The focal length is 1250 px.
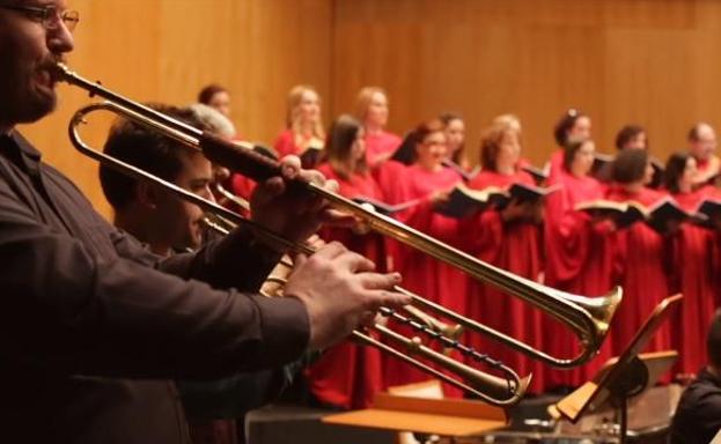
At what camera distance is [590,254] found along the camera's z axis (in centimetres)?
730

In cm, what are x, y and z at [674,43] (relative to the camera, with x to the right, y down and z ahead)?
(280, -160, 1120)

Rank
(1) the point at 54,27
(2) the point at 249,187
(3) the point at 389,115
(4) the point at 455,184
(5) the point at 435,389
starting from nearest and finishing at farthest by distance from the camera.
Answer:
(1) the point at 54,27 → (5) the point at 435,389 → (2) the point at 249,187 → (4) the point at 455,184 → (3) the point at 389,115

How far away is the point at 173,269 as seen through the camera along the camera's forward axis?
2.04 meters

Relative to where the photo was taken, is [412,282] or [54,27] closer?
[54,27]

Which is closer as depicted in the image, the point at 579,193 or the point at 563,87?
the point at 579,193

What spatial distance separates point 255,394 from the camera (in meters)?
2.16

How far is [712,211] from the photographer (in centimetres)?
734

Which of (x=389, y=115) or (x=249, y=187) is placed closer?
(x=249, y=187)

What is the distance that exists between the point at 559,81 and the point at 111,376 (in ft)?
32.4

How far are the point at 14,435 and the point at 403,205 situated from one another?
477cm

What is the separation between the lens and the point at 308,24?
10312mm

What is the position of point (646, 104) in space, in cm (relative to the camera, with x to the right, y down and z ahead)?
(254, -104, 1114)

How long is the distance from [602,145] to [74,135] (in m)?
9.11

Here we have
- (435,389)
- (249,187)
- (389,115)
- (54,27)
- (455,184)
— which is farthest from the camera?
(389,115)

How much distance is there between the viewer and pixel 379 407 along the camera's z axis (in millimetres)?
4273

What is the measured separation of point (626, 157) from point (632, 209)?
0.58 meters

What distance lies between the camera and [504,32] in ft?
36.6

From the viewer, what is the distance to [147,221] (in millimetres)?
2713

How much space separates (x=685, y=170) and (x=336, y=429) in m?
3.25

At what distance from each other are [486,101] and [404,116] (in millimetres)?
748

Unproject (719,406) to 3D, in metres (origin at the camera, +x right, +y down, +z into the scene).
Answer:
(1.05, 0.54, 3.69)

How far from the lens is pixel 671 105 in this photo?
439 inches
